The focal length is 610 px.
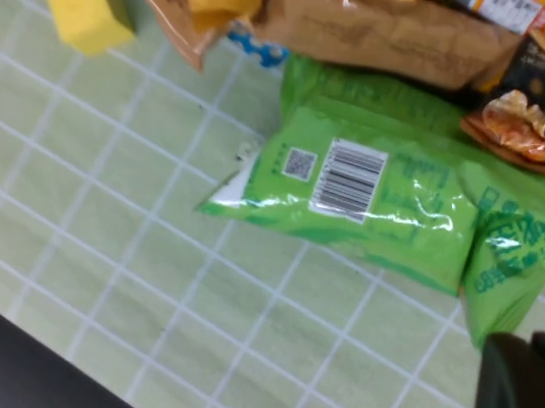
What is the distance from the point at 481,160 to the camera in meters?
0.30

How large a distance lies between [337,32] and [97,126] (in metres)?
0.18

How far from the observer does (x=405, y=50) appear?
12.74 inches

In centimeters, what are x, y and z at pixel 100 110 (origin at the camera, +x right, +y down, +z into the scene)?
(-11.3, -6.1, 40.6)

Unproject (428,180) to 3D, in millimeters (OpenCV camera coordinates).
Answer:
(74, -11, 291)

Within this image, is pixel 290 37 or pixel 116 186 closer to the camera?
pixel 290 37

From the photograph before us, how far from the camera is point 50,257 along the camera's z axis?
1.340ft

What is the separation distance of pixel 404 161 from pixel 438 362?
14.0cm

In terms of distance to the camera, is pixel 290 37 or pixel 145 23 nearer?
pixel 290 37

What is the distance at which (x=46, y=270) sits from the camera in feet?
1.34

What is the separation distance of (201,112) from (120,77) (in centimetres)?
6.0

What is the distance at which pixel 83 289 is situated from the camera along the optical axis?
1.326 feet

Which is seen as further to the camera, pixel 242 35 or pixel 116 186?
pixel 116 186

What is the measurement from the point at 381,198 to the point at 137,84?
0.19 metres

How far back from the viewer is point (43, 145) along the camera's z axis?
1.352ft

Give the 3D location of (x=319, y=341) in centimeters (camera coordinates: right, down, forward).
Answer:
(2.9, 8.5, 37.8)

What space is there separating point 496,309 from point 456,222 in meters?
0.05

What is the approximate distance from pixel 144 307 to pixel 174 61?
0.16 meters

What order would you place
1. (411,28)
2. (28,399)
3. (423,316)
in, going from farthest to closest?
(28,399), (423,316), (411,28)

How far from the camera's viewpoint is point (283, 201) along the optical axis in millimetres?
305

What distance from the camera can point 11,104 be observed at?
416mm

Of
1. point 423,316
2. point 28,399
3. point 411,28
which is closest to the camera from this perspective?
point 411,28

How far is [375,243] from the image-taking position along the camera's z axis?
30.6 centimetres
